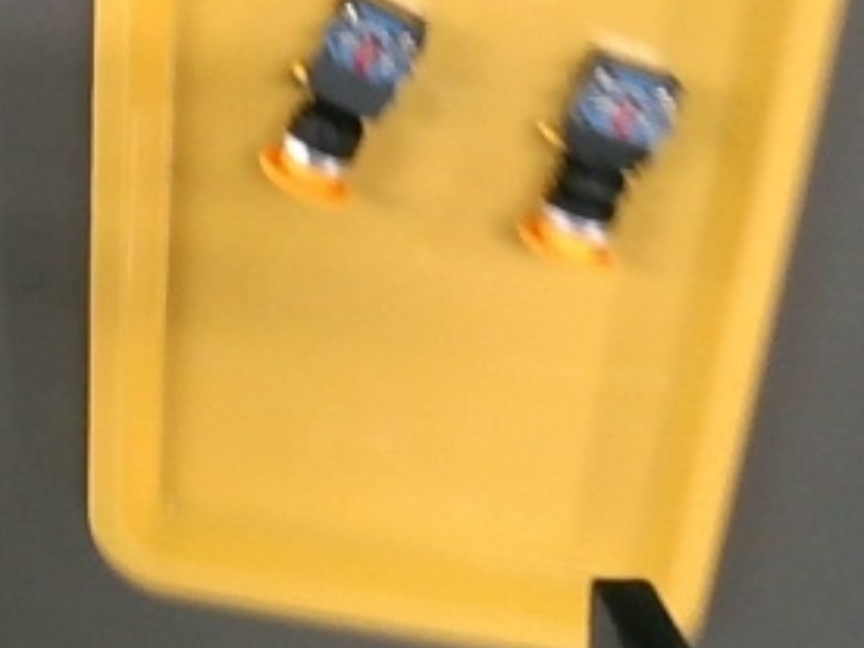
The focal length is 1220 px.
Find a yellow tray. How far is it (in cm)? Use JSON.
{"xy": [377, 417], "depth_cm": 53.2}
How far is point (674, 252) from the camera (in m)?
0.485
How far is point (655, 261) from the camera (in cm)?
48.7
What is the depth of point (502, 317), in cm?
50.6
